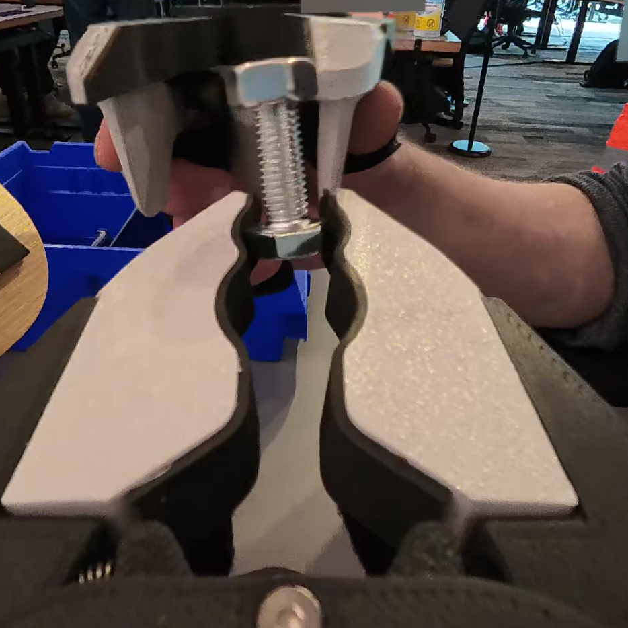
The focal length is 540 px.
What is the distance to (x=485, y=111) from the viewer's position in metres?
3.777

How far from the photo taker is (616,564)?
62 mm

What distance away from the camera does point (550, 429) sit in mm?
75

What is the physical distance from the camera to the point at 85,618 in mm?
52

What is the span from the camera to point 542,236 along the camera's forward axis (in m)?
0.332

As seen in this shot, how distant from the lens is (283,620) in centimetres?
5.5

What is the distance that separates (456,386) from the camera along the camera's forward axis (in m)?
0.080

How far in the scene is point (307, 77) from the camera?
10.6 centimetres

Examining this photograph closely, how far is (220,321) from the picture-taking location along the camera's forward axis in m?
0.088
